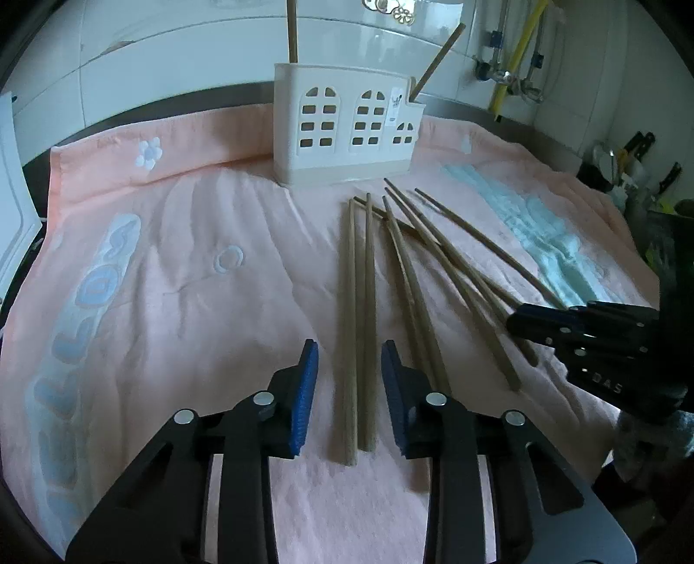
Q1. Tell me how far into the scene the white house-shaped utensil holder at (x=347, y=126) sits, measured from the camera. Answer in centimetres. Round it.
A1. 26 centimetres

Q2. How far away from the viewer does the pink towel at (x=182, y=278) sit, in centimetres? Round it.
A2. 18 centimetres

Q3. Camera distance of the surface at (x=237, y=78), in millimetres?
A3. 273 millimetres

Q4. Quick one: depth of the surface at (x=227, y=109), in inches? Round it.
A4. 11 inches

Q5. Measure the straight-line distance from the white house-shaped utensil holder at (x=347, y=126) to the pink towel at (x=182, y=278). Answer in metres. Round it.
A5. 0.23 metres

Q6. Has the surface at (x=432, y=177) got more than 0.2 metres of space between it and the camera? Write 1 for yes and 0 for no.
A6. 1

